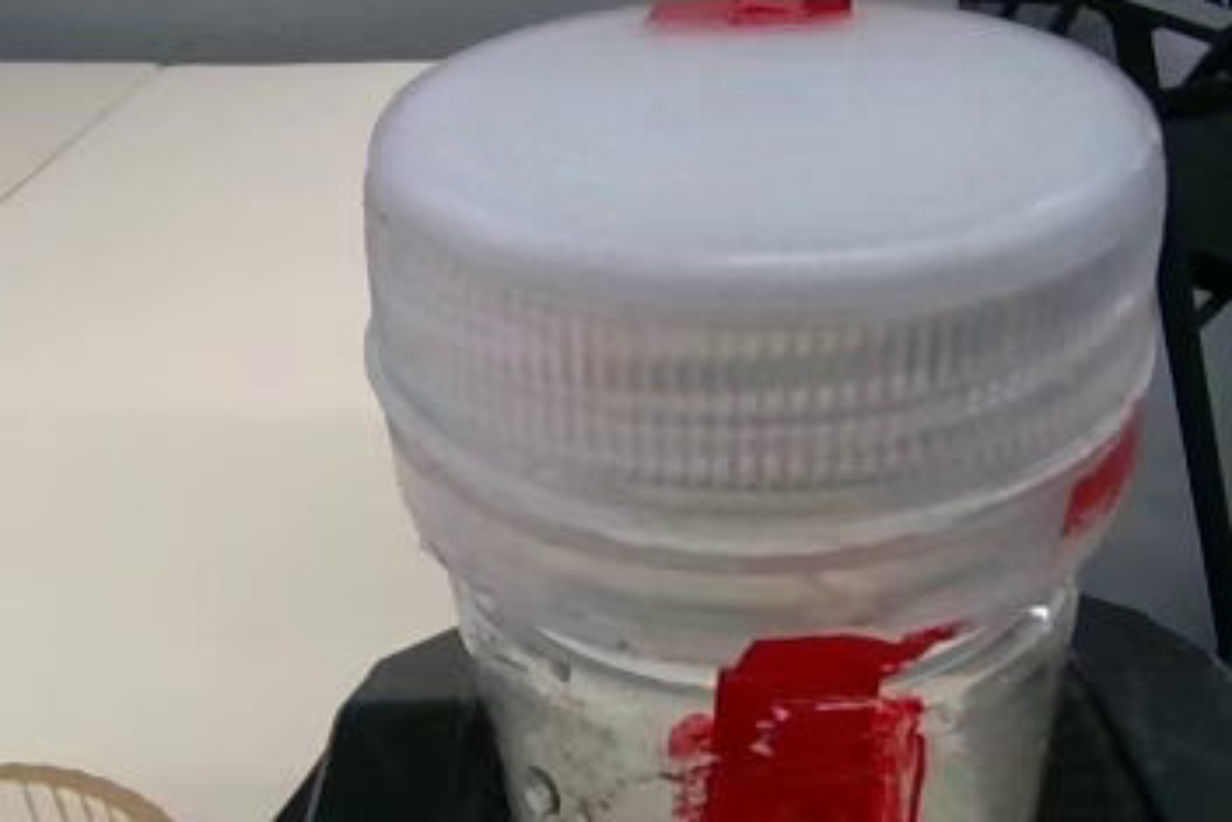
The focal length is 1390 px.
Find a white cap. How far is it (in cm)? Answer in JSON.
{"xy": [736, 271], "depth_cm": 5.3}
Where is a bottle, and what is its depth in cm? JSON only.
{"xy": [761, 337], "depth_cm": 5.3}
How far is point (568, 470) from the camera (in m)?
0.06
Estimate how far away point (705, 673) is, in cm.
6.2
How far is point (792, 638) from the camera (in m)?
0.06
